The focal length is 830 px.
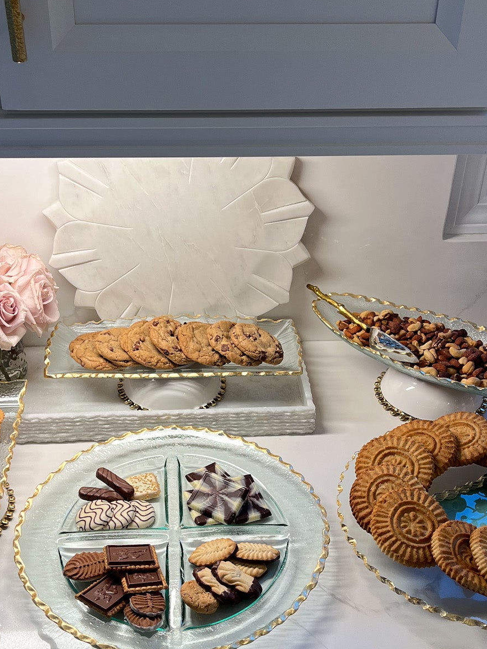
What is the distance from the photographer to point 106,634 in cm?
94

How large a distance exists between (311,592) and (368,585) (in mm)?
73

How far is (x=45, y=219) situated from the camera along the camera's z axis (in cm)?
132

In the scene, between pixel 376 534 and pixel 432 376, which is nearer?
pixel 376 534

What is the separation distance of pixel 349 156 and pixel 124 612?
0.69 meters

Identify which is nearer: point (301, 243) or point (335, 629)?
point (335, 629)

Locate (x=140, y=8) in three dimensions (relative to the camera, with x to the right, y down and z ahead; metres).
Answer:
(-0.10, -0.31, 0.82)

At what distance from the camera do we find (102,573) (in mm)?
977

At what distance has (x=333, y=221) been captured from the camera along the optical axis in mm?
1354

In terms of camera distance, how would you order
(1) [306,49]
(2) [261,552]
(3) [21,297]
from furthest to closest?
1. (3) [21,297]
2. (2) [261,552]
3. (1) [306,49]

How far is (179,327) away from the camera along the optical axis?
129 cm

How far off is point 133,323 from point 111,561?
0.44 m

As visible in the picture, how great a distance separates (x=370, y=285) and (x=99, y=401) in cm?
50

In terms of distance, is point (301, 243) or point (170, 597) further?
point (301, 243)

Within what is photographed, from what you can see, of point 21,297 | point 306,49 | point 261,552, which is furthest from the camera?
point 21,297

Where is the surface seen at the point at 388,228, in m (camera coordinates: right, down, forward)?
(0.24, -0.15, 1.37)

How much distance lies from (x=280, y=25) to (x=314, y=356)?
0.70 metres

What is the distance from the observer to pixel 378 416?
1301 mm

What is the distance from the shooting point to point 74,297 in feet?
4.53

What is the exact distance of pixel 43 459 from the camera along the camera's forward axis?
1.20 m

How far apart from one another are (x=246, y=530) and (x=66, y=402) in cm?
38

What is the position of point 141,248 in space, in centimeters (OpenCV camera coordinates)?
(-16, -12, 133)

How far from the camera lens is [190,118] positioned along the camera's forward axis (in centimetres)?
89
